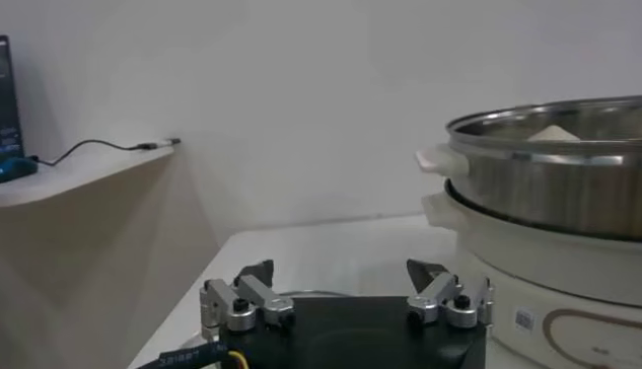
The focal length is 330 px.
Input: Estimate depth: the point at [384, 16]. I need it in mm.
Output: 608 mm or so.
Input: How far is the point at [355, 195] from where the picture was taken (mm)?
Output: 706 mm or so.
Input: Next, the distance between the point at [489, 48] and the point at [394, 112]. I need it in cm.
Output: About 20.3 cm apart.
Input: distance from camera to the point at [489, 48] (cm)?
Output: It's about 60.4 cm away.
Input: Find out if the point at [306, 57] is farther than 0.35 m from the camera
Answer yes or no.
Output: yes
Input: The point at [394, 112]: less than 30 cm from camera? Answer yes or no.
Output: no
